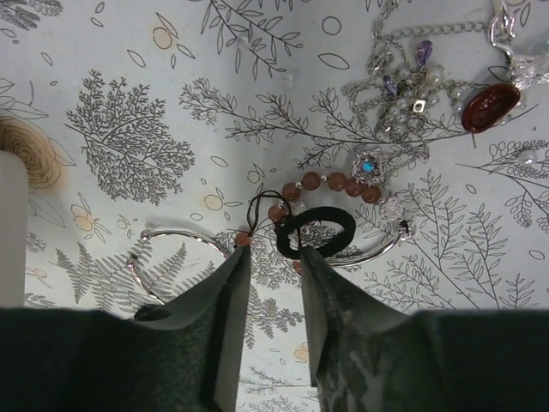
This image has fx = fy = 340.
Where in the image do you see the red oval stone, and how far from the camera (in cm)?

(489, 103), 11.3 cm

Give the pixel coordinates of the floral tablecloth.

(129, 129)

